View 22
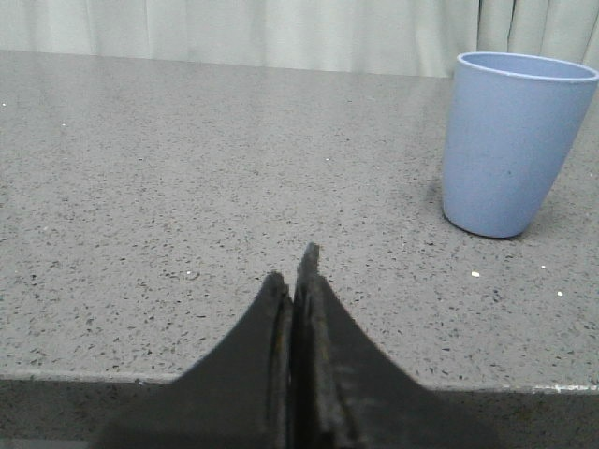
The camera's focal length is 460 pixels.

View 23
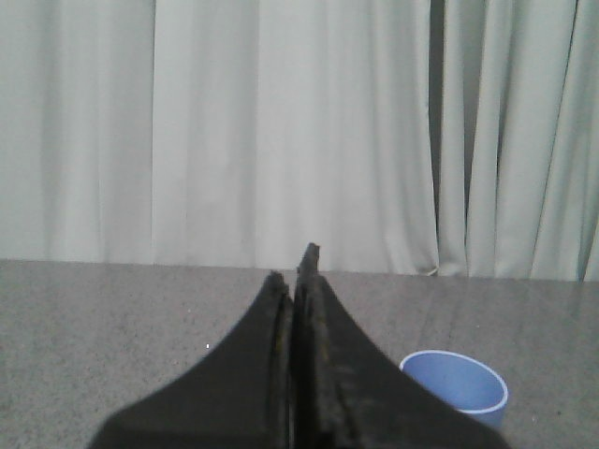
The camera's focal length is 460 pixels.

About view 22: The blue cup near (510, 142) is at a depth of 261 mm.
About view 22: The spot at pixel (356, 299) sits 235 mm from the camera.
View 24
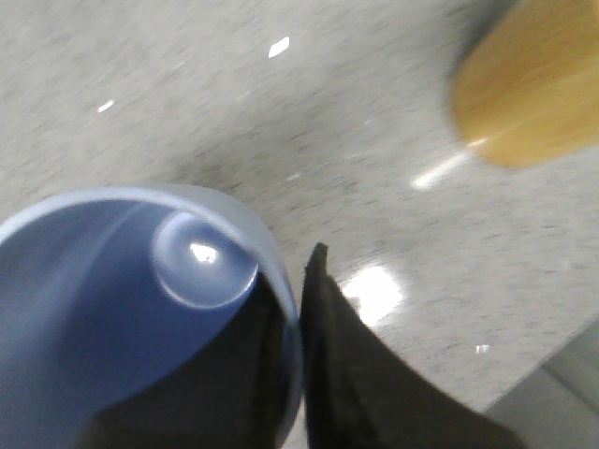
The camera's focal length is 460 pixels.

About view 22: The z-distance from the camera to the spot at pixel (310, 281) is 112 mm.
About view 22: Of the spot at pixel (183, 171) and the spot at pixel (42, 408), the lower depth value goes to the spot at pixel (42, 408).
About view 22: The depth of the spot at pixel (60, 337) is 200 mm.
